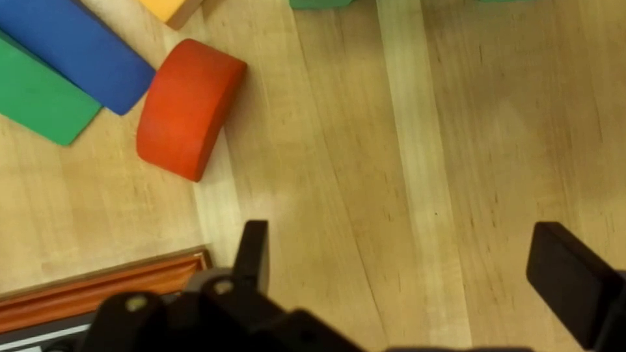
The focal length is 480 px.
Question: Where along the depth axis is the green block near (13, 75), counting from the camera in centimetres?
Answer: 25.7

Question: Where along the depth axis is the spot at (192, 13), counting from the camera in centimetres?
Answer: 29.1

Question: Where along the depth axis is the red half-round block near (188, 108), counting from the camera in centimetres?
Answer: 25.8

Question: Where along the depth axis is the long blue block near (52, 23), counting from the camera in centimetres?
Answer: 26.0

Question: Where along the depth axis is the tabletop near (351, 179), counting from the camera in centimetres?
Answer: 30.1

